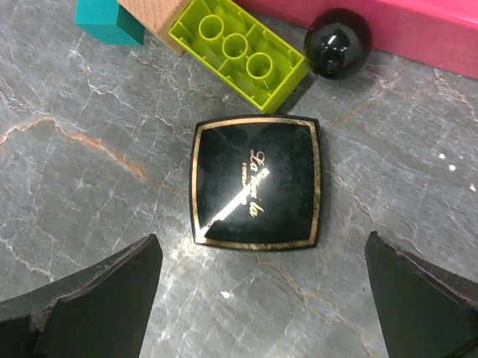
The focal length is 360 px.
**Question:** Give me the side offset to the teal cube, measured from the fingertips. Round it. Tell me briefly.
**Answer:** 0.08 meters left, roughly.

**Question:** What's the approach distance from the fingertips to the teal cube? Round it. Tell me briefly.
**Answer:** Close to 0.11 meters.

